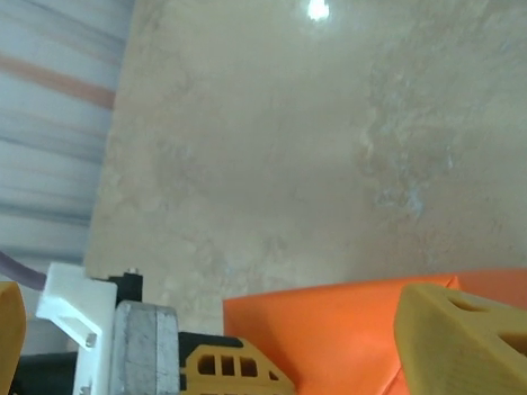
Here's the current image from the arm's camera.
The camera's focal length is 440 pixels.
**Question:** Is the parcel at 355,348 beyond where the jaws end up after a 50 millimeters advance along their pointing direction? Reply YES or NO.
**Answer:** YES.

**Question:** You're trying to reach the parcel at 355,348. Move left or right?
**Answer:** Right.

